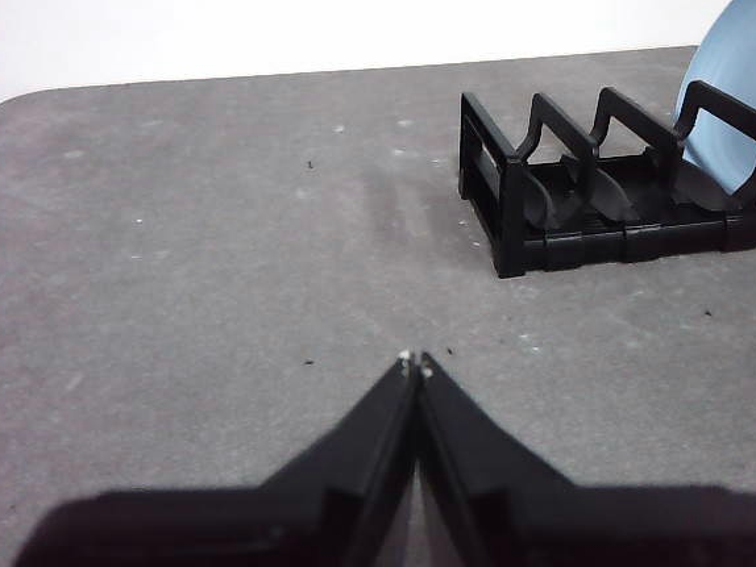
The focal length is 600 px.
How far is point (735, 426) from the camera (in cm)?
26.8
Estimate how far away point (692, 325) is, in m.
0.33
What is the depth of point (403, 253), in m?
0.40
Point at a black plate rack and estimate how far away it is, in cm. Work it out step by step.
Position in the image: (585, 208)
Opposite edges: (638, 106), (646, 259)
Size in the image = sqrt((646 - 638)**2 + (259 - 106)**2) = 153 px
True size ~ 10.2 cm
Distance = focal length * true size / size in the image = 600 * 10.2 / 153 = 40.0 cm
